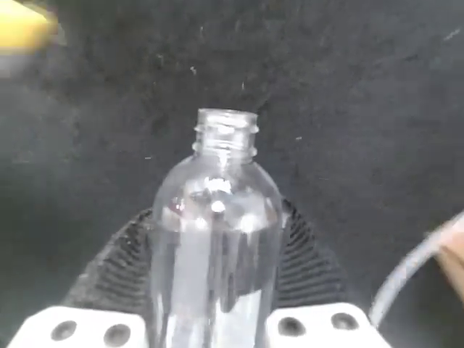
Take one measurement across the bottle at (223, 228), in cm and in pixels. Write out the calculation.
Real size ≈ 4.3 cm
Edges: (151, 228), (281, 228)
Apparent size = 281 − 151 = 130 px
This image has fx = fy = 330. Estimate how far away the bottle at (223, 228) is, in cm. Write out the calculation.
Depth = focal length × real size / apparent size = 330 × 4.3 / 130 = 10.9 cm
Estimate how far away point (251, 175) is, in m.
0.11
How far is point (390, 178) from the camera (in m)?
0.13
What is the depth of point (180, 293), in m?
0.10
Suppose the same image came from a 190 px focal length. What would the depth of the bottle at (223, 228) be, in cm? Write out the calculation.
Depth = focal length × real size / apparent size = 190 × 4.3 / 130 = 6.3 cm
